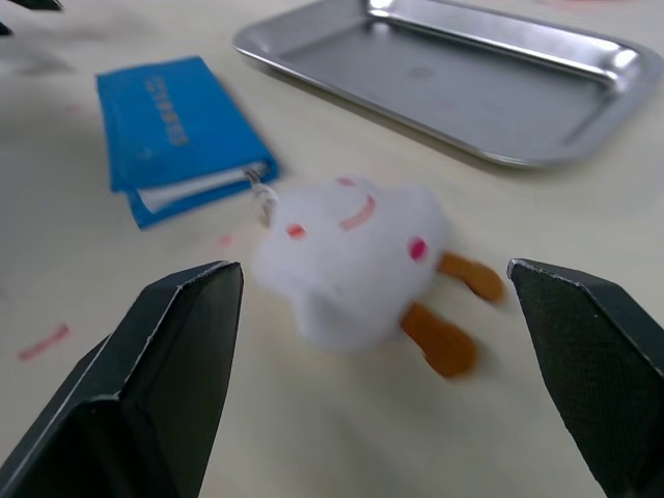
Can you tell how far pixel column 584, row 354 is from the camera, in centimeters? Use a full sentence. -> Relative to the camera, pixel column 584, row 354 sits at a depth of 7.2 cm.
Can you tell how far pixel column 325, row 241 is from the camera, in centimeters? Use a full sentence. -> Relative to the camera, pixel column 325, row 241 sits at a depth of 15.2 cm.
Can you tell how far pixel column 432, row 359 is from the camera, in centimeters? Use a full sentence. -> Relative to the camera, pixel column 432, row 359 sits at a depth of 14.4 cm.
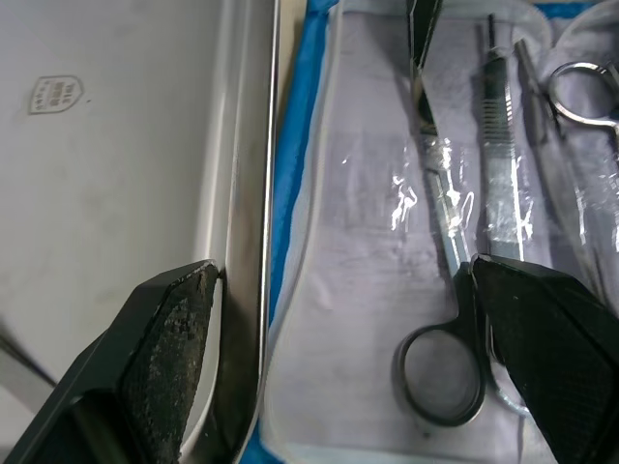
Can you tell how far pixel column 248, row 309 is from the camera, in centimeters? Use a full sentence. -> Relative to the camera, pixel column 248, row 309 sits at a depth of 9.3 cm.
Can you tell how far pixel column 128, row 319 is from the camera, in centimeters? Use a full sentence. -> Relative to the camera, pixel column 128, row 319 sits at a depth of 6.7 cm.
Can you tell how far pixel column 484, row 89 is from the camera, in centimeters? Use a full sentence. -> Relative to the camera, pixel column 484, row 89 sits at a depth of 13.2 cm.
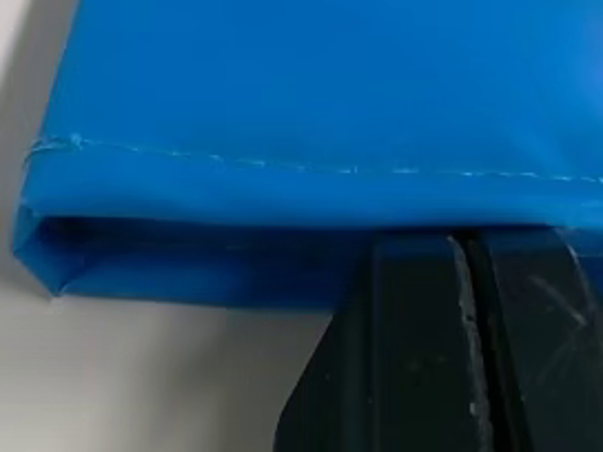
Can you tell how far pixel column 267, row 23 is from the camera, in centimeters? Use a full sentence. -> Relative to the camera, pixel column 267, row 23 sits at a depth of 9.9 cm.
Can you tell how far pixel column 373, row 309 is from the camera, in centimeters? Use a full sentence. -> Relative to the camera, pixel column 373, row 309 sits at a depth of 7.1 cm.
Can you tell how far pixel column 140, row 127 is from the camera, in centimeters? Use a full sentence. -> Relative to the camera, pixel column 140, row 127 sits at a depth of 9.1 cm.
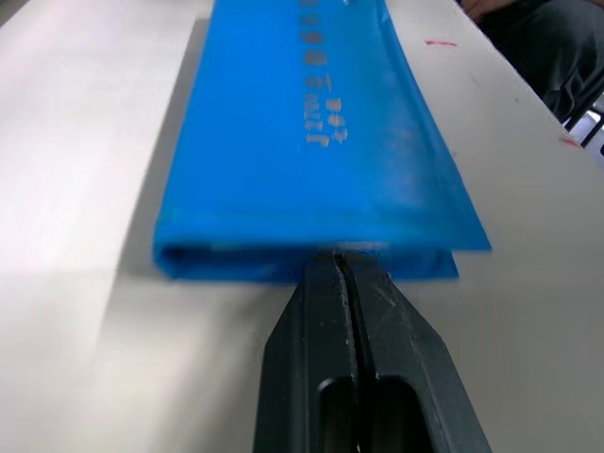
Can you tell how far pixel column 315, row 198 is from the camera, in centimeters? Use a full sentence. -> Relative to the camera, pixel column 315, row 198 sits at a depth of 9.9 cm.
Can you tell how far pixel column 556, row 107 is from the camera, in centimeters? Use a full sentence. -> Relative to the camera, pixel column 556, row 107 sits at a depth of 76.7 cm.
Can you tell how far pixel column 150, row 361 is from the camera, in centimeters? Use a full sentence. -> Relative to the camera, pixel column 150, row 361 sits at a depth of 8.6 cm.
